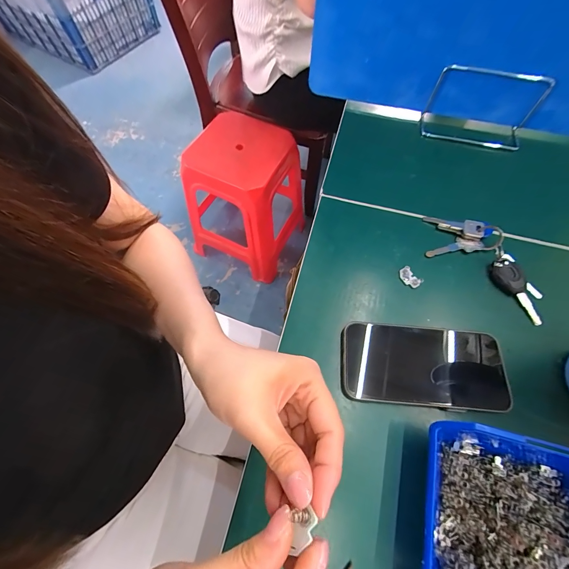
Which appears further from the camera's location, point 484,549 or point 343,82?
point 343,82

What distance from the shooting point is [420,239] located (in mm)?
371

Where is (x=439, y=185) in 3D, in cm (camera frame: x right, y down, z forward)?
(26.9, -17.2, 50.7)

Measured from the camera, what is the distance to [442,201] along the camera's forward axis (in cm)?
51.9

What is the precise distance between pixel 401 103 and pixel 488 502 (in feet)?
1.722

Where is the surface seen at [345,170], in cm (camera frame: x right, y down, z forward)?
(11.4, -21.2, 54.1)

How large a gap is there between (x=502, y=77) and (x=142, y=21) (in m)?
2.325

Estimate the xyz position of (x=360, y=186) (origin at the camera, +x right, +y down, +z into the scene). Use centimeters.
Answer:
(14.4, -18.4, 55.1)

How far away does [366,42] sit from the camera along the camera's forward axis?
402mm

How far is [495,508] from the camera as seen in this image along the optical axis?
231 mm

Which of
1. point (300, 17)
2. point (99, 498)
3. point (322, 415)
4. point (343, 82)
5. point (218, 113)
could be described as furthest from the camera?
point (218, 113)

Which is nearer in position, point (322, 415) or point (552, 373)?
point (322, 415)

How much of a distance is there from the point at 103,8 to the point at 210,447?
8.135 feet

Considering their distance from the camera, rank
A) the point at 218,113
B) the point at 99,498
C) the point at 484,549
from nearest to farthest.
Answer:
the point at 484,549
the point at 99,498
the point at 218,113

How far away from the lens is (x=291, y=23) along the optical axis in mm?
689

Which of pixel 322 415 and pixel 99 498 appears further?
pixel 99 498

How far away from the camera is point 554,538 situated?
22.1cm

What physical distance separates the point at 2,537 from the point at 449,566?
0.290 meters

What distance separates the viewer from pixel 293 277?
74.9 centimetres

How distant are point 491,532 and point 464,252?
0.906ft

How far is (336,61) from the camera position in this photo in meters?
0.438

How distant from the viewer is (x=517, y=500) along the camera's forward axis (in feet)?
0.762

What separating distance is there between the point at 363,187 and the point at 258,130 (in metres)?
0.498
